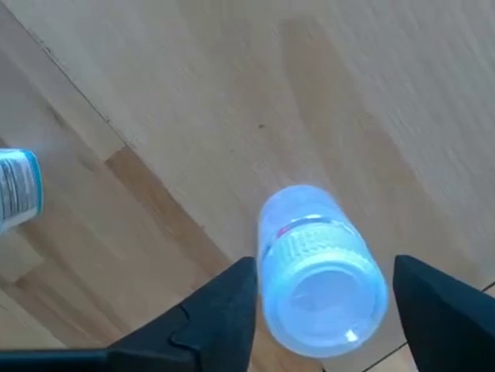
I'm curious, is the white cap at (317, 281) narrower than 6 cm?

Yes

The shelf board at (438, 103) doesn't move. Which way, right or left, does the white cap at (317, 281) need to travel in the image to reach it?

right

Is the white cap at (317, 281) at a smaller or larger distance from the camera than the shelf board at (438, 103)? Say closer or farther.

closer

On the screen, which way vertically is the white cap at (317, 281) from the shelf board at (438, 103)? Up or down?

down

